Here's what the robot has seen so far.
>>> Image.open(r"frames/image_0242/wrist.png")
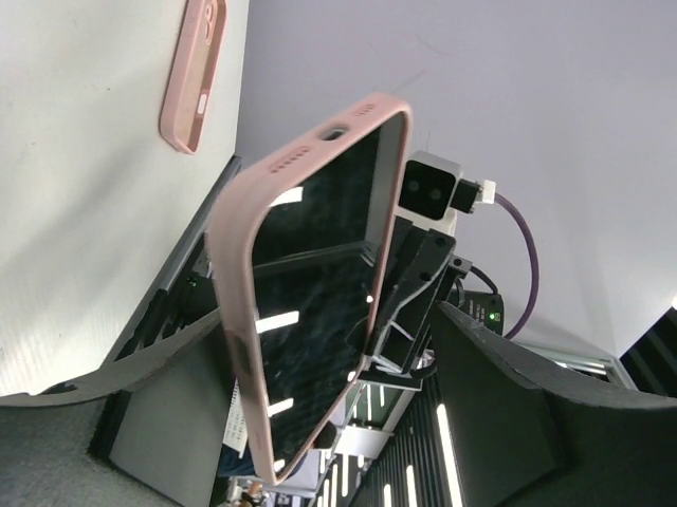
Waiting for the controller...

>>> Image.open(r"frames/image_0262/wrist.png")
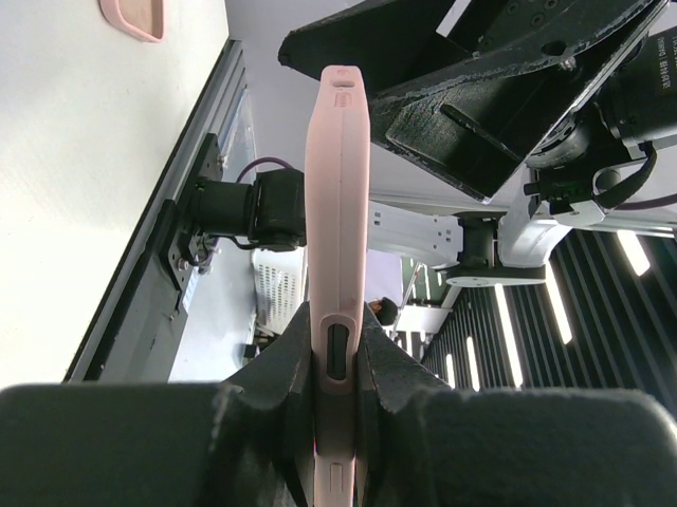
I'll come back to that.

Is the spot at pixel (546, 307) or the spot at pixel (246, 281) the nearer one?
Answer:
The spot at pixel (246, 281) is closest.
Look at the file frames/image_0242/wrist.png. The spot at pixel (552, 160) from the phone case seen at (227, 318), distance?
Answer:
Close to 0.713 metres.
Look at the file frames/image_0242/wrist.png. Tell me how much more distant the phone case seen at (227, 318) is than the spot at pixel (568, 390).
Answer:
Just about 0.029 metres.
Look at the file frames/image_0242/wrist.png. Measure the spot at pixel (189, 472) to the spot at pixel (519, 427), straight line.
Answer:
~0.072 metres
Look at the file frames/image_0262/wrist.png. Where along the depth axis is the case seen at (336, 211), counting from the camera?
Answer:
Its depth is about 0.082 metres.
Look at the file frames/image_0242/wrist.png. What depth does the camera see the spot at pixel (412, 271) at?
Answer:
Close to 0.270 metres.
